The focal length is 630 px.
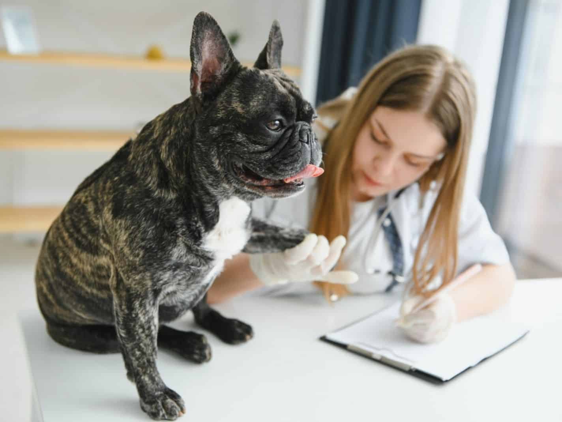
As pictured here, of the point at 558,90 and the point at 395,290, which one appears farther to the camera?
the point at 558,90

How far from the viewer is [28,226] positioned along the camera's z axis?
2.78 meters

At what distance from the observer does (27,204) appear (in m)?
3.12

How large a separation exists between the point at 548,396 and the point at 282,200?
68 centimetres

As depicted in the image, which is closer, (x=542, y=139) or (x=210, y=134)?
(x=210, y=134)

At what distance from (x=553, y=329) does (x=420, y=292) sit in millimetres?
267

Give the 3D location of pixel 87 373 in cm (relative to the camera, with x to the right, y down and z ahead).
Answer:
(-30, 26, 99)

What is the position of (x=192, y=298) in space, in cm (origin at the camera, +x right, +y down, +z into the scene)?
(-14, 13, 96)

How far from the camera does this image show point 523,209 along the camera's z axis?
273cm

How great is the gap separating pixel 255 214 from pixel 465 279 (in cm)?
47

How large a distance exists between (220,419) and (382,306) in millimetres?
526

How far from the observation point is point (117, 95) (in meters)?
3.12

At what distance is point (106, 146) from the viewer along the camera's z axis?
2.82 m

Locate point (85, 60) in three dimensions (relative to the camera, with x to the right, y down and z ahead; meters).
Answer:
(-0.85, -0.65, 2.74)

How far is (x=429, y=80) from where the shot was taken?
1.30 meters

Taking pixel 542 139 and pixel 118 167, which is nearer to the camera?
pixel 118 167

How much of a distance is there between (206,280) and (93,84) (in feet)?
7.83

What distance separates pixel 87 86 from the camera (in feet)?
10.1

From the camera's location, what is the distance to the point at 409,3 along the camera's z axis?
8.02 ft

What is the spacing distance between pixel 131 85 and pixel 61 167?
0.53 m

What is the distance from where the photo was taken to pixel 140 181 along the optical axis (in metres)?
0.85

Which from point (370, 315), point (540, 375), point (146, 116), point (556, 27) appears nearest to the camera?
point (540, 375)

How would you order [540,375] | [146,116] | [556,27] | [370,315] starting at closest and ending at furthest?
1. [540,375]
2. [370,315]
3. [556,27]
4. [146,116]
